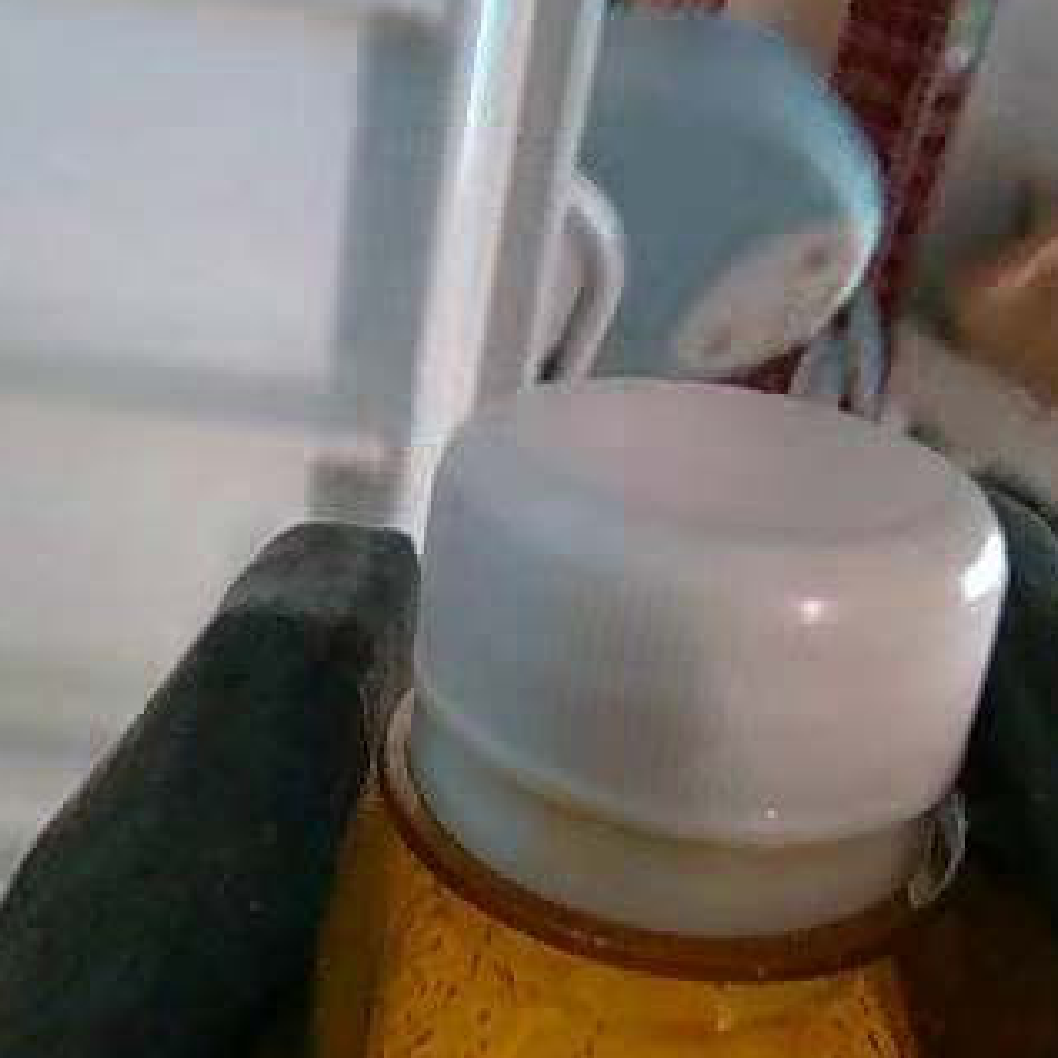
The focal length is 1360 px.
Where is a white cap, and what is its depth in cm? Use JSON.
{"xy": [712, 602], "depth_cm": 5.9}
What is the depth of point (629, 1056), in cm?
6.4
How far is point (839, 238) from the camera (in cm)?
84.6
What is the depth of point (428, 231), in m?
0.579
